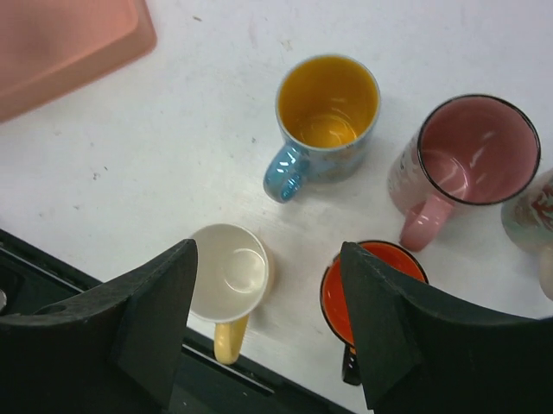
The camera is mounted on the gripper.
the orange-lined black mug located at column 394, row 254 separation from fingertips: 0.164 m
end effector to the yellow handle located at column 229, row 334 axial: 0.015 m
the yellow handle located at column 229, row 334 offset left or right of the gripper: 0.033 m left
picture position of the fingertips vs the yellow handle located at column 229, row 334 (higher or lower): higher
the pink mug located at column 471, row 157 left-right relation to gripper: right
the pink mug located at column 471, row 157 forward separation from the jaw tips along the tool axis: 0.165 m
